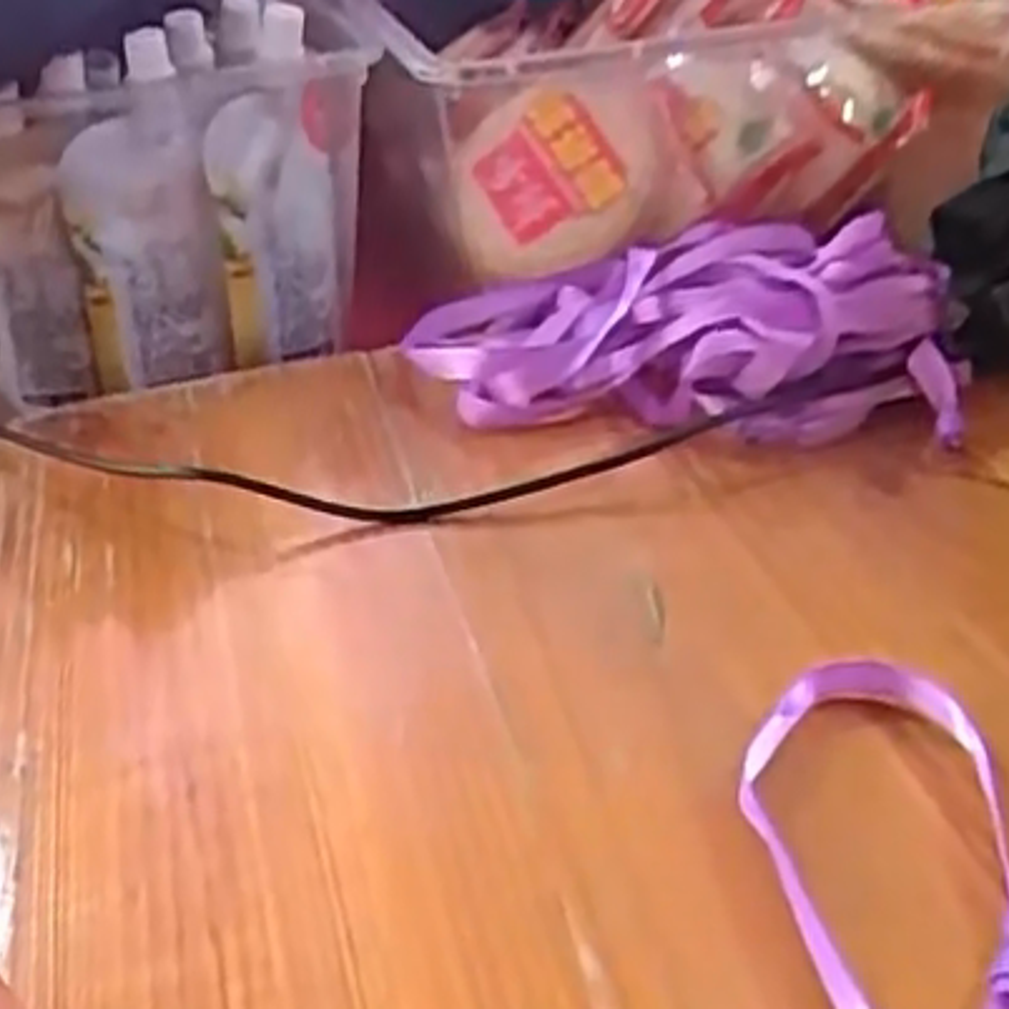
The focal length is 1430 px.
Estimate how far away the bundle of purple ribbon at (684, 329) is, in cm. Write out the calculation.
Opposite edges: (401, 350), (943, 350)
Actual size: about 18.1 cm
Size in the image = 943 - 401 = 542 px
Distance = focal length * actual size / size in the image = 1430 * 18.1 / 542 = 47.8 cm
